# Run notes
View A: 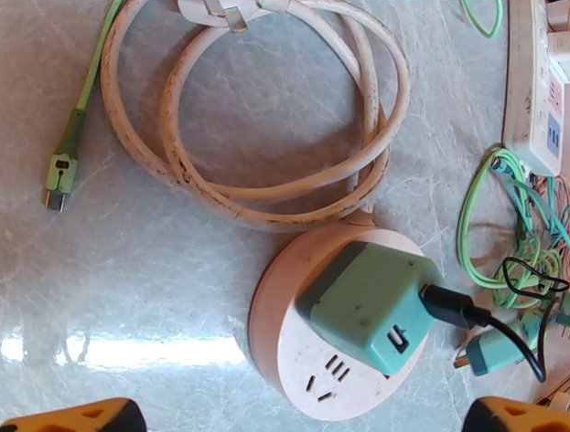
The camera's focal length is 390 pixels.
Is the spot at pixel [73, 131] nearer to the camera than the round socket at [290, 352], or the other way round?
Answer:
the spot at pixel [73, 131]
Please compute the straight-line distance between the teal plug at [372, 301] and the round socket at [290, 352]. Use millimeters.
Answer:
49 millimeters
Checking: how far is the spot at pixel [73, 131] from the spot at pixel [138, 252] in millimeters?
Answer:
56 millimeters
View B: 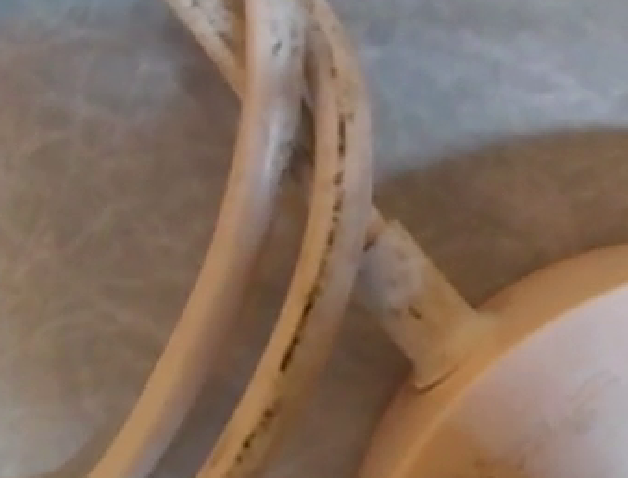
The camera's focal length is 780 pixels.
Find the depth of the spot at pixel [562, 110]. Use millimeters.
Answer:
109 millimeters
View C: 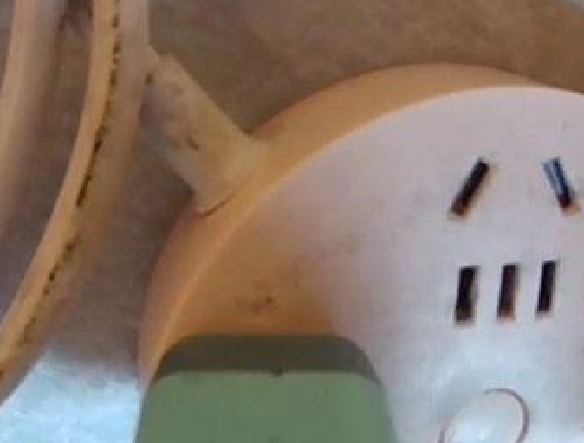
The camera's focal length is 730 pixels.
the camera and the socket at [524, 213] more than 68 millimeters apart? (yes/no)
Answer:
yes
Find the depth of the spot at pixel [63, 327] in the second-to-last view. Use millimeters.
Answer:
118 millimeters
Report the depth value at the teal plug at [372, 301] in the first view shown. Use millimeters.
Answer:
124 millimeters
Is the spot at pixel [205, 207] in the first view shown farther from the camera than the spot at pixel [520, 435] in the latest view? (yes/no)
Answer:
yes
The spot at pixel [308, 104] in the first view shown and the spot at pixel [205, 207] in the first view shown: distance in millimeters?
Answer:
69 millimeters
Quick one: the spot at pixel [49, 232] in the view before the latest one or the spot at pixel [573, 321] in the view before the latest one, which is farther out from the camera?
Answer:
the spot at pixel [49, 232] in the view before the latest one
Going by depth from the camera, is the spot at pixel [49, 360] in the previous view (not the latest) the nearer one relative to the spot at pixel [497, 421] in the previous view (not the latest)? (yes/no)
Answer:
no
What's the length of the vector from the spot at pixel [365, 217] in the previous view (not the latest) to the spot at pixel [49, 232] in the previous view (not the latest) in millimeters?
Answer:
54 millimeters
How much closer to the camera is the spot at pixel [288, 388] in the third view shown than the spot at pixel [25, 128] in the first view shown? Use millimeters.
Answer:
43 millimeters
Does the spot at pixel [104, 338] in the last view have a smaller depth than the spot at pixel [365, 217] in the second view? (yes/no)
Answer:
no
